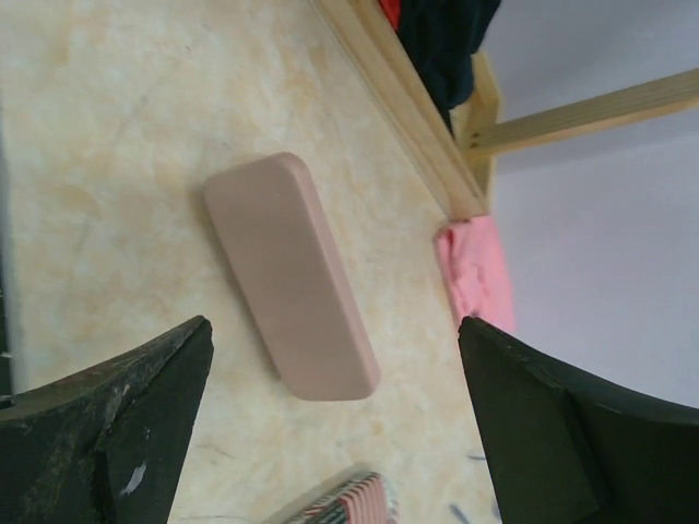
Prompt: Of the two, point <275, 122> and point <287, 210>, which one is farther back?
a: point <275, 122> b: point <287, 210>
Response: a

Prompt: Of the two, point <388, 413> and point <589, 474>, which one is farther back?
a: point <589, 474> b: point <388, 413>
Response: b

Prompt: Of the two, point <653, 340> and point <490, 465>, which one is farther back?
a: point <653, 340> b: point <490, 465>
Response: a

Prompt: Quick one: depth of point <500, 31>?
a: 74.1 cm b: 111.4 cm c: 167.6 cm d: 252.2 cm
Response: a

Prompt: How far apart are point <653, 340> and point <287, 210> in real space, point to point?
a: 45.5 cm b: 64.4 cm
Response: b

